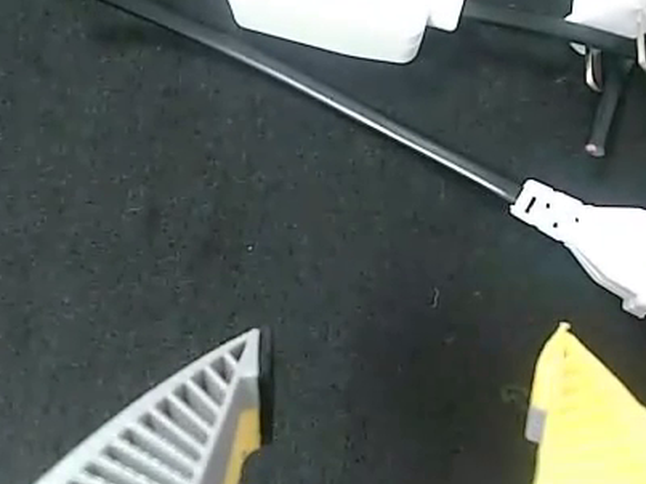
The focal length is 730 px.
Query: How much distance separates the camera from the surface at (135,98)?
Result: 19 cm, roughly.
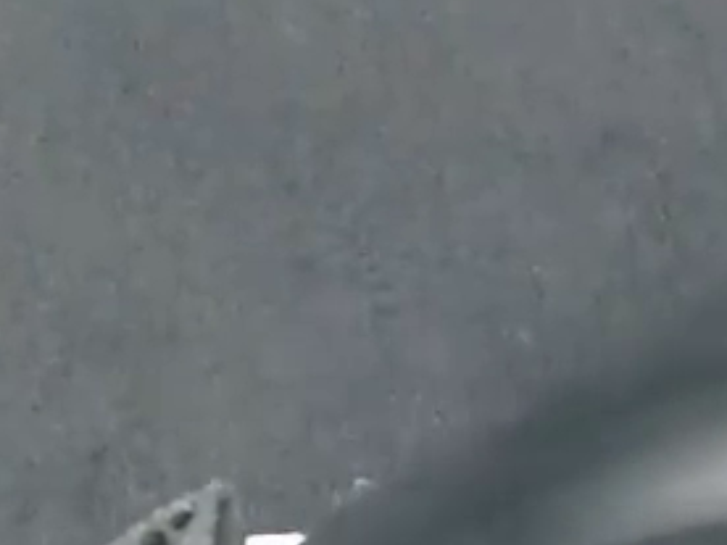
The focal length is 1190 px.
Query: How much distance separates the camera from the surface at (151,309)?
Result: 23 cm, roughly.
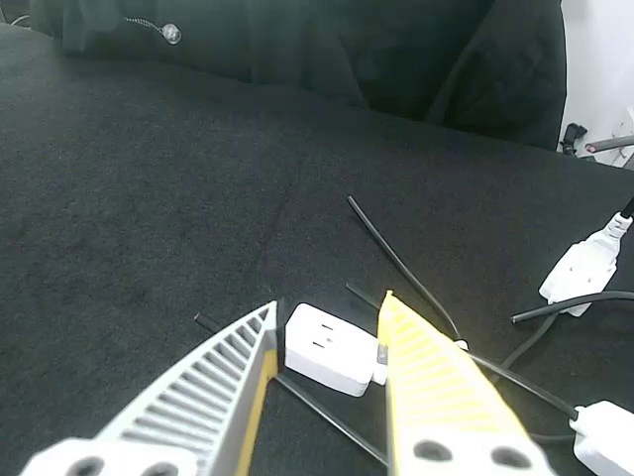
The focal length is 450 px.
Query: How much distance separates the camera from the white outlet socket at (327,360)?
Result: 22 cm, roughly.
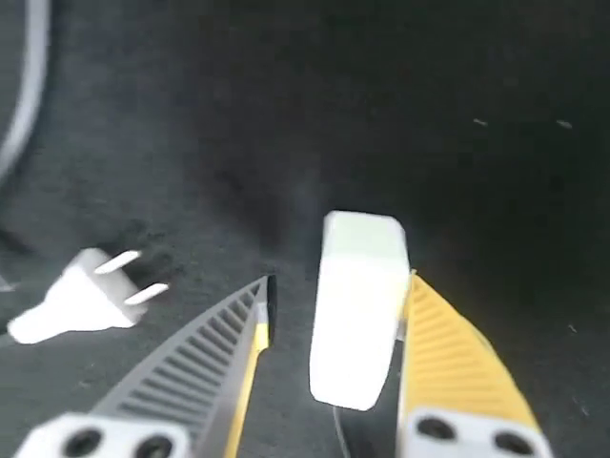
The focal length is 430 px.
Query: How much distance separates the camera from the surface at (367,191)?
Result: 12 cm, roughly.
